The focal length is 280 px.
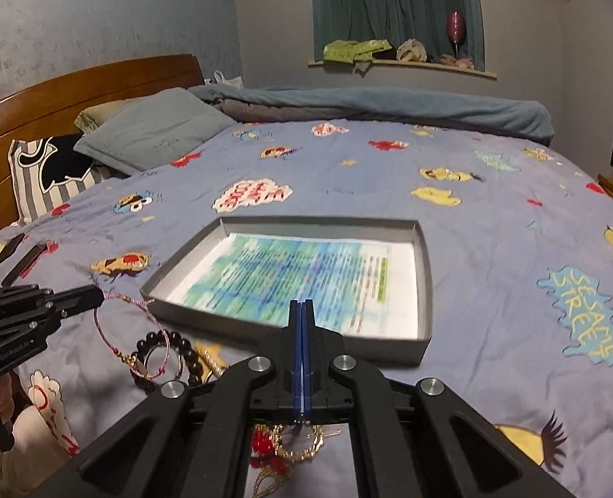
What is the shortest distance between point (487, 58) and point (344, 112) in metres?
1.64

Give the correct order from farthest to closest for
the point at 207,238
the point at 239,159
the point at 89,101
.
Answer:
the point at 89,101 → the point at 239,159 → the point at 207,238

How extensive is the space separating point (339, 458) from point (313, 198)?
0.43 metres

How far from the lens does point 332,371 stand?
0.252 ft

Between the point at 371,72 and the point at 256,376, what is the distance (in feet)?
7.99

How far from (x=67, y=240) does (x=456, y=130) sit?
1354 mm

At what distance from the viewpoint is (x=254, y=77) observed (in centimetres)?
219.1

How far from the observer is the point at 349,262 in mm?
332

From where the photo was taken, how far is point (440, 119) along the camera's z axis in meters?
0.99

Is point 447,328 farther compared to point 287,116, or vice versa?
point 287,116

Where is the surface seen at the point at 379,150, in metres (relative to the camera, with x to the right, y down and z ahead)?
(0.211, -0.281, 0.736)

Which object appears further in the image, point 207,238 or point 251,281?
point 207,238

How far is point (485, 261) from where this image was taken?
0.975 feet

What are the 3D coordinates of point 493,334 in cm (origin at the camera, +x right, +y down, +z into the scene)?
(17.9, 8.2, 20.9)

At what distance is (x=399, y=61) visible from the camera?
1.79 metres

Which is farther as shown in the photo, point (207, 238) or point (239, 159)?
point (239, 159)

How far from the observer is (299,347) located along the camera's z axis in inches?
3.55

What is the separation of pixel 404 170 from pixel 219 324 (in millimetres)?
524

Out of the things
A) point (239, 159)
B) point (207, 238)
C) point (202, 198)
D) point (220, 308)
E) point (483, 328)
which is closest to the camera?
point (483, 328)

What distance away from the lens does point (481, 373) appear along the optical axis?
174 millimetres

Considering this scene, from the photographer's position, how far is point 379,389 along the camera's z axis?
6.6 centimetres

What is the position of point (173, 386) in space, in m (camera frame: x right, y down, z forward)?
(-0.037, 0.039, 0.064)

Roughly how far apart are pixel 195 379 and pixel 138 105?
3.909 ft
